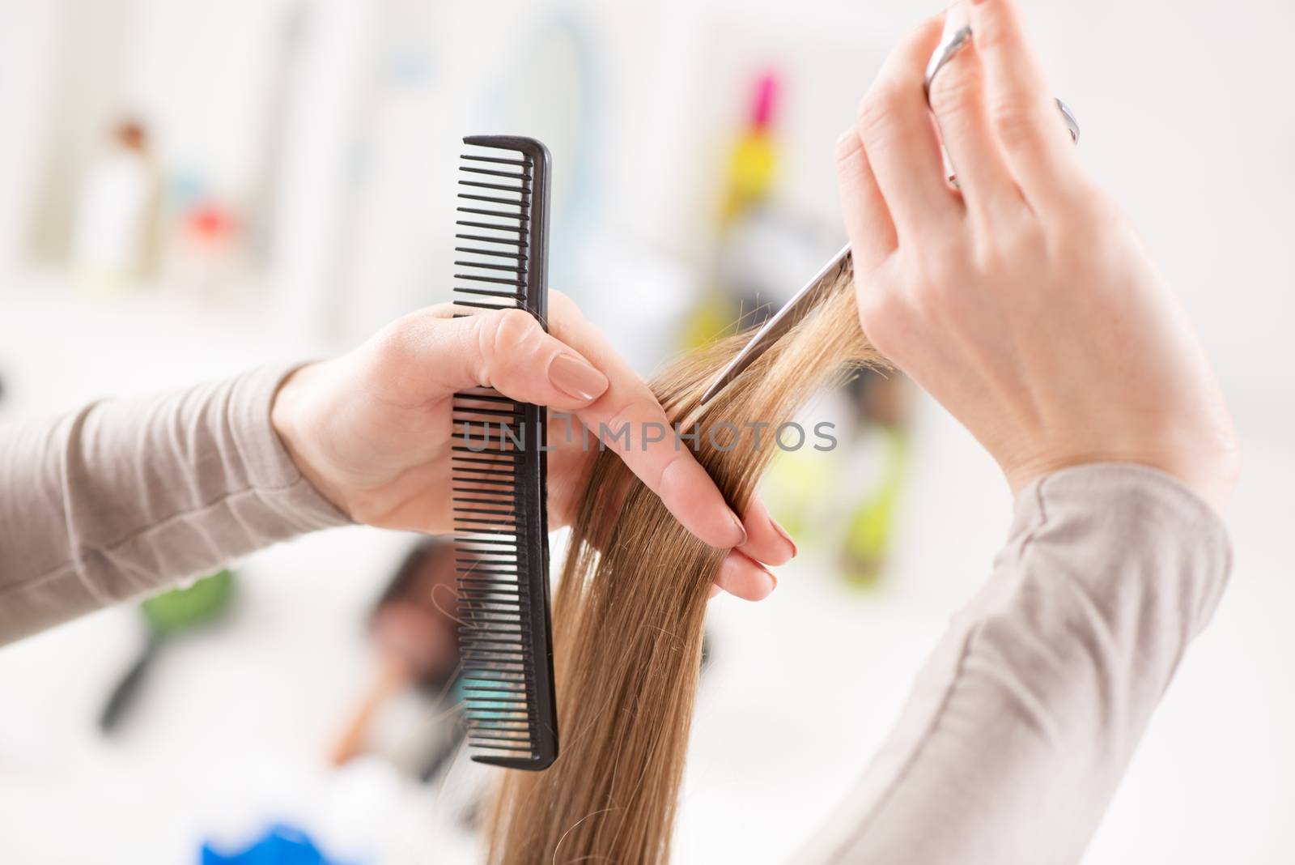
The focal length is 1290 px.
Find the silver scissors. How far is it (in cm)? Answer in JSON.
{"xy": [843, 255], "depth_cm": 32.1}
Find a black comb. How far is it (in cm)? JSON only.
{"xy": [504, 471], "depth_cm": 36.7}
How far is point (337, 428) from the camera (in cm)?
38.5
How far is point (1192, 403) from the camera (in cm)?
26.6
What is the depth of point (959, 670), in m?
0.26
